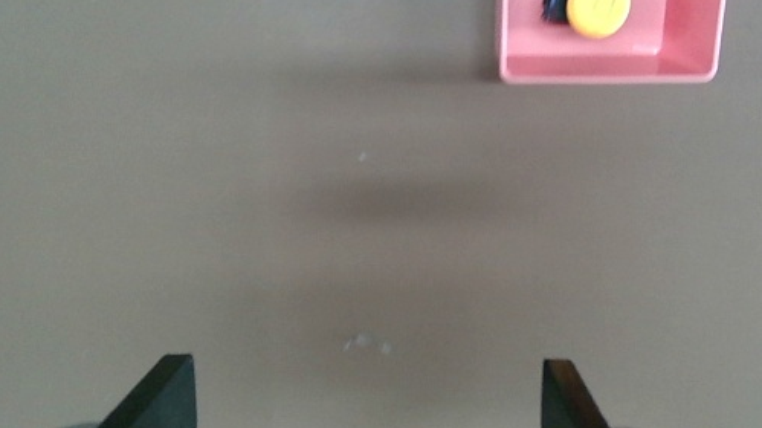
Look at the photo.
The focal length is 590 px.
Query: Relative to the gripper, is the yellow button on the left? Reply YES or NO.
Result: NO
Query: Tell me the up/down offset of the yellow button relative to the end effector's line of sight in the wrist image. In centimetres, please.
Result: 12.7 up
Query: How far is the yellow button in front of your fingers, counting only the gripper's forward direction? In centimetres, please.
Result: 21.3
